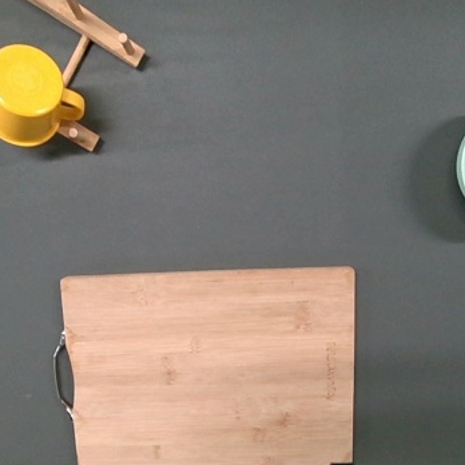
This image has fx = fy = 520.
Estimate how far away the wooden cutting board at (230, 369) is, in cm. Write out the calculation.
Actual size ≈ 32.3 cm
Edges: (73, 375), (352, 366)
Size in pixels = sqrt((352 - 73)^2 + (375 - 366)^2) = 279 px
Depth = focal length * actual size / size in pixels = 520 * 32.3 / 279 = 60.2 cm
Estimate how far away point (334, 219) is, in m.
0.575
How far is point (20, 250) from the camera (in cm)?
59.0
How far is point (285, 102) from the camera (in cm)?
55.4
